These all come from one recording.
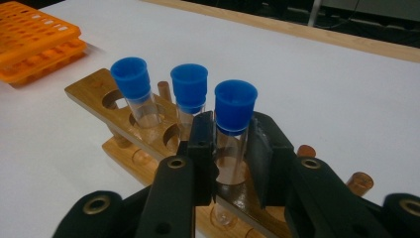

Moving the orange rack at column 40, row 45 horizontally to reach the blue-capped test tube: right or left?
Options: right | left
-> right
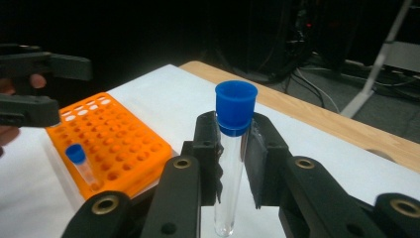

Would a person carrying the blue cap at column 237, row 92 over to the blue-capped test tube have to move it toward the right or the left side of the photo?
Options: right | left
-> left
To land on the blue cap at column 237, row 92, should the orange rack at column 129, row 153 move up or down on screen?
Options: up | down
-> up
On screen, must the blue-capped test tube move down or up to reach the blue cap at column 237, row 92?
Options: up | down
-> up
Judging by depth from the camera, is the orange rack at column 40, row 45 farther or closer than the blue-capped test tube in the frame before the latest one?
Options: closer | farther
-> farther
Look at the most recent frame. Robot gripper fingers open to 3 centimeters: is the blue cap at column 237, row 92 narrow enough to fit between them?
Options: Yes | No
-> Yes
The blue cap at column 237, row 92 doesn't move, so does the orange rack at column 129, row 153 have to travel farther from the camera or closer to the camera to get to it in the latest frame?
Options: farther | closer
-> closer
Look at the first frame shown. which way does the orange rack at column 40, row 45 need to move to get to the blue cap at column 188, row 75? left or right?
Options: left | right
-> right
